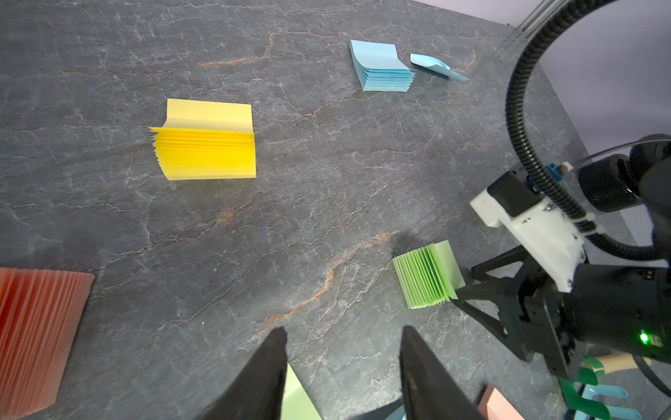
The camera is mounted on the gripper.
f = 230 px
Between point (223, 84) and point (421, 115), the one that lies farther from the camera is point (421, 115).
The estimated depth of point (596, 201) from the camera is 41.8 cm.
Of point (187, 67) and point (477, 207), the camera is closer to point (477, 207).
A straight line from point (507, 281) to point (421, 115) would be 24.5 cm long.
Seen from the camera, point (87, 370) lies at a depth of 16.1 cm.
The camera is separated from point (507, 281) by 18.2 cm.
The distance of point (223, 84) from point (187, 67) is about 3.8 cm.
